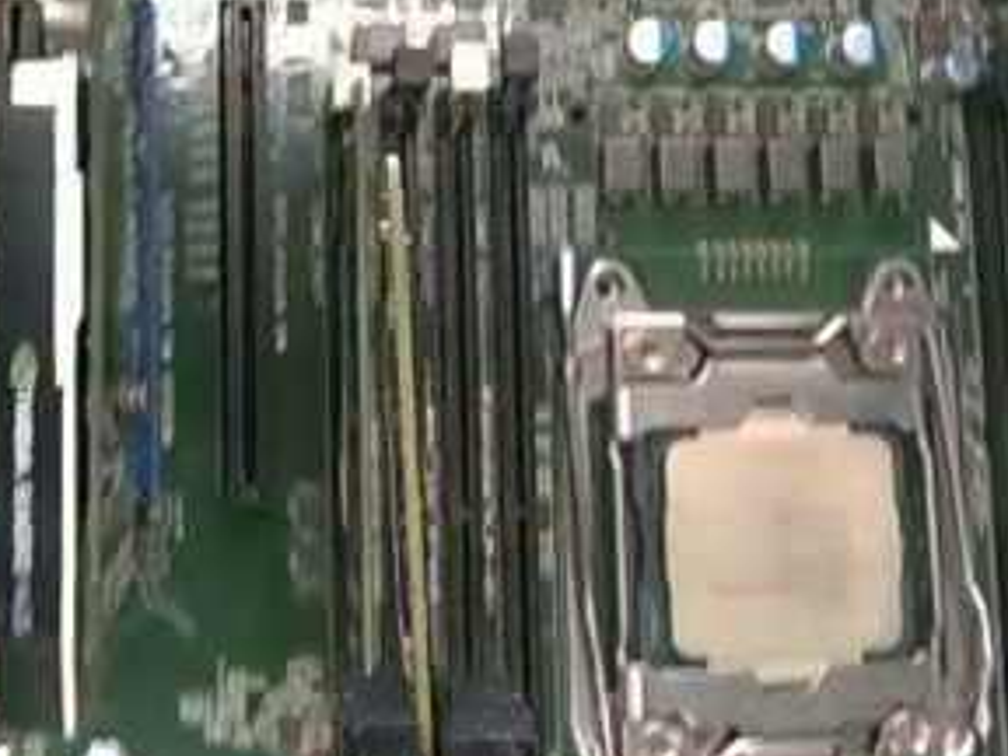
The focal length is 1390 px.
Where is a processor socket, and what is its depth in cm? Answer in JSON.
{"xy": [775, 600], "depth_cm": 24.7}
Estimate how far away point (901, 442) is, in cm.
25.6
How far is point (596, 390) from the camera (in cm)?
25.5
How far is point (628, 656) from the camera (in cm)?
24.5
